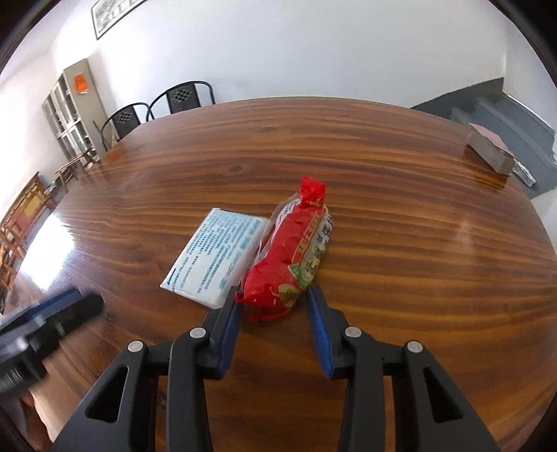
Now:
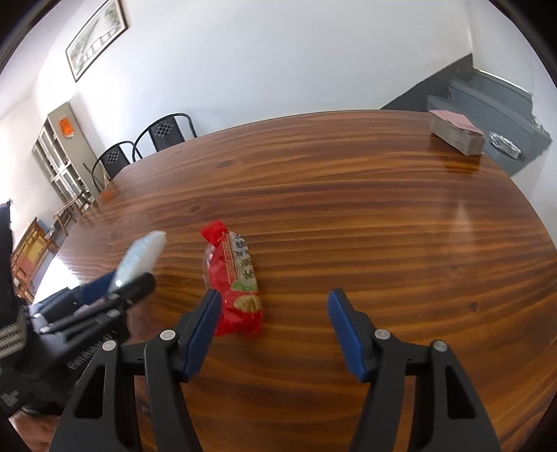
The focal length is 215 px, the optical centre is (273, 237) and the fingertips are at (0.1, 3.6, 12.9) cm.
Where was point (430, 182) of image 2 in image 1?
[465, 187]
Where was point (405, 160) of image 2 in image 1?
[445, 163]
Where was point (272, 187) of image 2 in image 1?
[321, 160]
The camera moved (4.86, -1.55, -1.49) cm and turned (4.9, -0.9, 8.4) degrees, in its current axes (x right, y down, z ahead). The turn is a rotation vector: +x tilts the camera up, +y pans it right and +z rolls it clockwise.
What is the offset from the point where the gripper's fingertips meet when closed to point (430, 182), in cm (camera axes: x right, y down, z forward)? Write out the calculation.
Same point in image 1: (465, 187)
Lens distortion: too large to triangulate
Estimated depth ≈ 20.0 cm
Right of the camera ≈ 18.6 cm
Down from the camera ≈ -6.7 cm
From the fingertips = (right, down, depth) - fingertips = (18.6, -6.7, 20.0) - (0.1, 3.6, 12.9) = (18.5, -10.3, 7.1) cm
Between the fingers? no
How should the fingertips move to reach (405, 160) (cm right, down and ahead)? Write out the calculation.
Same point in image 1: (445, 163)
Lens distortion: too large to triangulate
Estimated depth ≈ 23.7 cm
Right of the camera ≈ 17.7 cm
Down from the camera ≈ -10.4 cm
From the fingertips = (right, down, depth) - fingertips = (17.7, -10.4, 23.7) - (0.1, 3.6, 12.9) = (17.6, -14.0, 10.8) cm
Between the fingers? no
